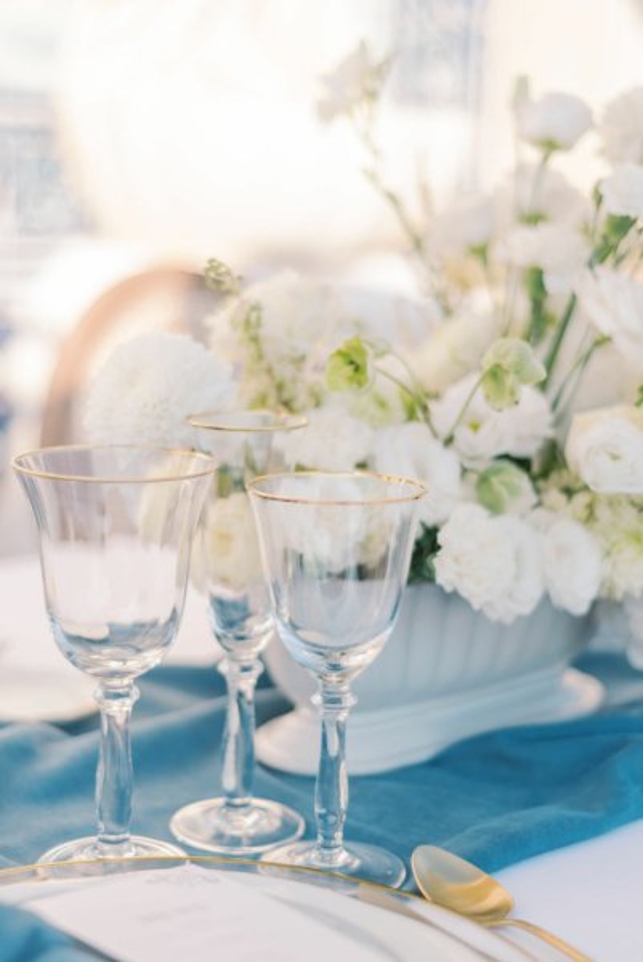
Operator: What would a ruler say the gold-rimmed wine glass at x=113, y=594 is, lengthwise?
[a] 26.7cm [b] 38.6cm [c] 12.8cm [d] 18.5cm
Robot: [d] 18.5cm
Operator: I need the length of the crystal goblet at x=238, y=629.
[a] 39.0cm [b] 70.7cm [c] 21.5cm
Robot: [c] 21.5cm
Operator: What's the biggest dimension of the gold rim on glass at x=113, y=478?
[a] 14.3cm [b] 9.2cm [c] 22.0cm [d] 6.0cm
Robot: [b] 9.2cm
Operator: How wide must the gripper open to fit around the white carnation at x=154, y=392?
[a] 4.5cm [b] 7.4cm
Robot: [b] 7.4cm
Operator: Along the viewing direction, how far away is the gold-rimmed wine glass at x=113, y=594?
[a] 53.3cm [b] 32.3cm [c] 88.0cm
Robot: [c] 88.0cm
